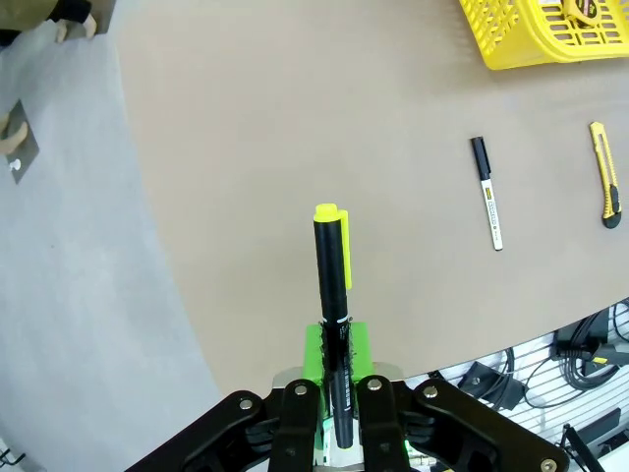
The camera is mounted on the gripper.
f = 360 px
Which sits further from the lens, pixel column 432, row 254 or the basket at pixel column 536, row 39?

Pixel column 432, row 254.

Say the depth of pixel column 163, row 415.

157.3 cm.

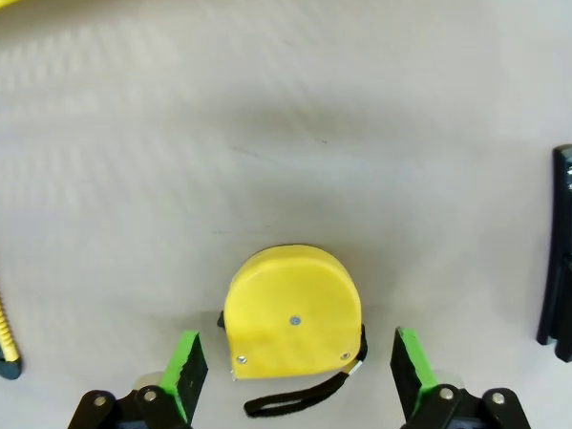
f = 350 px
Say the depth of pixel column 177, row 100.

14.0 cm.

